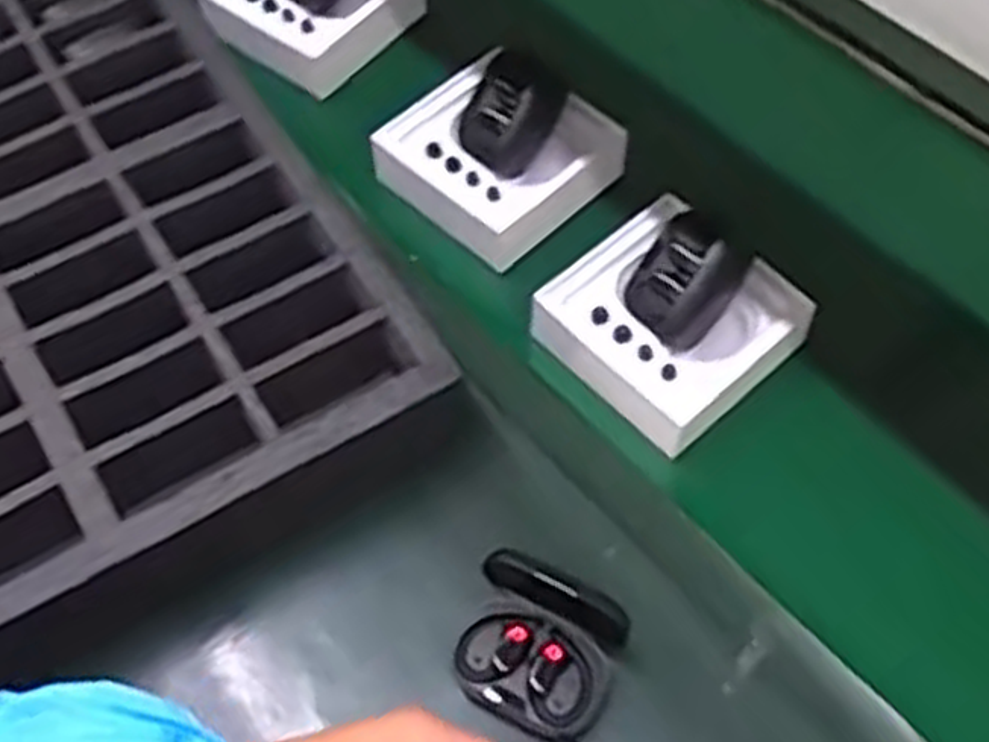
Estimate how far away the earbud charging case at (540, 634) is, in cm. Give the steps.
Edges: (566, 574), (506, 723)
Real size ≈ 8.9 cm
Apparent size = √((566 - 506)² + (723 - 574)²) = 161 px
Focal length ≈ 1120 px
Depth = focal length × real size / apparent size = 1120 × 8.9 / 161 = 61.9 cm
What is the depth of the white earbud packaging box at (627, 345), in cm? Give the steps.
Edges: (589, 251), (749, 394)
Real size ≈ 14.5 cm
Apparent size = √((749 - 589)² + (394 - 251)²) = 215 px
Depth = focal length × real size / apparent size = 1120 × 14.5 / 215 = 75.5 cm
